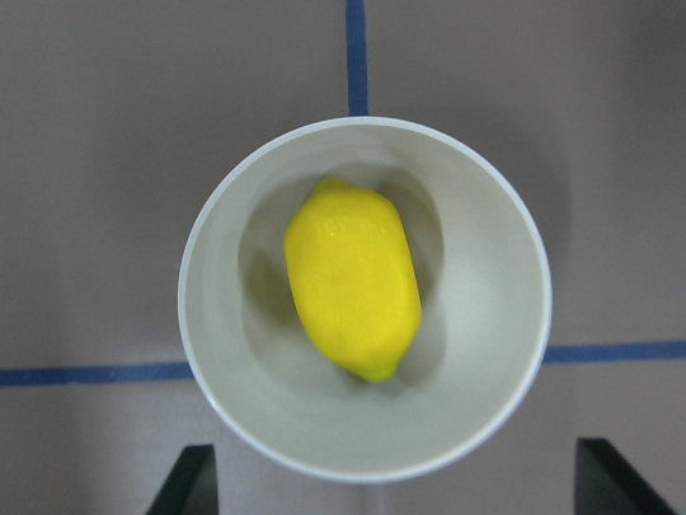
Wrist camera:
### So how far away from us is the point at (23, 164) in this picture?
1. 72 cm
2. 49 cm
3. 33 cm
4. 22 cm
3.

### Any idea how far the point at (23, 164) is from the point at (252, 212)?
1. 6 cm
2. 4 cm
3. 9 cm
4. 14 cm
4.

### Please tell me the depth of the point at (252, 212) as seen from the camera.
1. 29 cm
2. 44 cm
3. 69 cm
1.

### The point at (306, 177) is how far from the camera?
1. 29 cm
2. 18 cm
1.

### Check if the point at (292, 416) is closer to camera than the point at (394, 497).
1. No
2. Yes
2.

